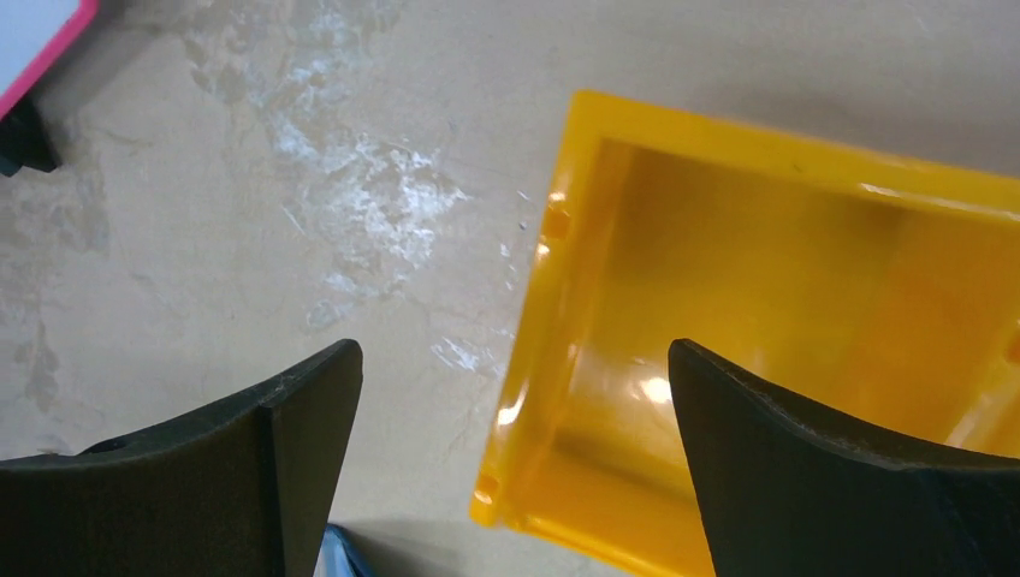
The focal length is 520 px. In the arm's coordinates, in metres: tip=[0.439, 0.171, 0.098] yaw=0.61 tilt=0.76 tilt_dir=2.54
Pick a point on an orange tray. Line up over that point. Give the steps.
Orange tray: at (770, 349)
Going straight down, the gripper lands at: (520, 344)
Offset right in the image ≈ 0.079 m
Offset up in the image ≈ -0.016 m
Image right, in the arm's axes = (cos(yaw), sin(yaw)) = (cos(0.61), sin(0.61)) = (0.820, 0.573)
Image up, in the arm's axes = (-sin(yaw), cos(yaw)) = (-0.573, 0.820)
Move = offset right × image right + offset up × image up = 0.079 × (0.820, 0.573) + (-0.016) × (-0.573, 0.820) = (0.074, 0.032) m
New position = tip + move = (0.439, 0.171) + (0.074, 0.032) = (0.513, 0.203) m
Length of the move = √(0.074² + 0.032²) = 0.081 m
Lined up already (within 0.02 m)? 0.081 ≥ 0.02, so no
